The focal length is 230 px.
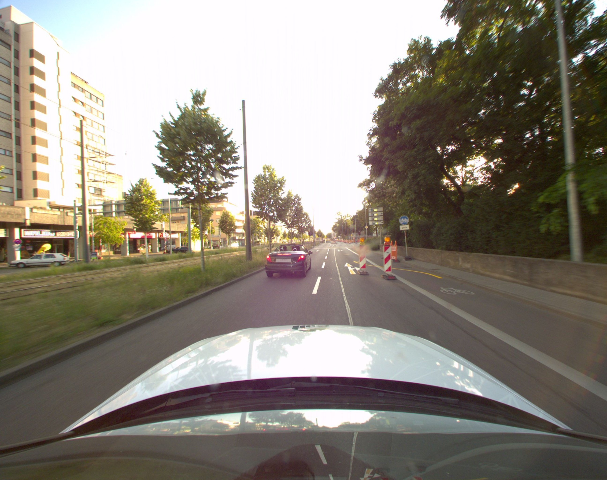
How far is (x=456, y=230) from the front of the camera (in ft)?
39.9

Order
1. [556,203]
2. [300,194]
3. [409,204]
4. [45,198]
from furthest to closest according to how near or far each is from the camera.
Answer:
1. [45,198]
2. [300,194]
3. [409,204]
4. [556,203]

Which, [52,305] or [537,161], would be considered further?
[537,161]

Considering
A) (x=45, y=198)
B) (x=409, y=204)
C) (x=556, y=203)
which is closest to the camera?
(x=556, y=203)

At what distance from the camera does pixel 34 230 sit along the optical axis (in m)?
28.6

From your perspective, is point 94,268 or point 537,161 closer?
point 537,161

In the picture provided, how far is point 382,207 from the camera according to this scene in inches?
1147

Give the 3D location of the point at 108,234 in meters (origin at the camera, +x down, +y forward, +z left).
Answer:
(-0.58, 30.20, 26.46)

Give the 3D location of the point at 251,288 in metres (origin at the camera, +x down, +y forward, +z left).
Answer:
(1.58, 7.34, 1.81)

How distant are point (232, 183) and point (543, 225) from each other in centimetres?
1072

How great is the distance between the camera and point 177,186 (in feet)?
28.3

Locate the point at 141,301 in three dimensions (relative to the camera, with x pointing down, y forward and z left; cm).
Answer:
(136, 500, 365)

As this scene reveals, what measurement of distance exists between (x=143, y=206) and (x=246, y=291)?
17367 mm

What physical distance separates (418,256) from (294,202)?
57.6 ft

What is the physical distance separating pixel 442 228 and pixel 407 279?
7.72 meters

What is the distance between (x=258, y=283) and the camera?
8075 mm

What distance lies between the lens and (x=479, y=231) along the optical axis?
10543 millimetres

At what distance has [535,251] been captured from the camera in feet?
25.8

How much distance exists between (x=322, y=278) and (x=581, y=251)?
784 cm

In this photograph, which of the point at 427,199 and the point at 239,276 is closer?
the point at 239,276

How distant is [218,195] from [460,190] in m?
14.7

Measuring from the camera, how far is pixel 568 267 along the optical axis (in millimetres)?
5265

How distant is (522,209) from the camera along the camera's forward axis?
8165mm
